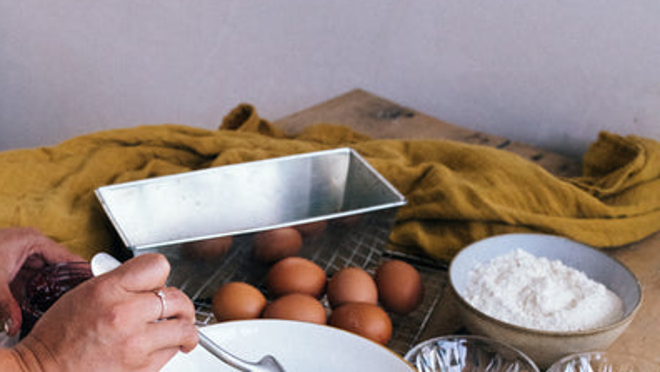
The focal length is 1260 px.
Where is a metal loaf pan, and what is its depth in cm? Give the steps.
Position in the image: (250, 212)
Edges: (114, 226), (404, 202)
Apparent size = √((404 - 114)² + (226 - 202)²) = 291 px
Actual size ≈ 23.3 cm
Depth = focal length · actual size / apparent size = 1260 · 23.3 / 291 = 100.9 cm
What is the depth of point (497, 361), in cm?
90.1
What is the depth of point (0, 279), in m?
0.877
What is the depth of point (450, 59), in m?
1.314
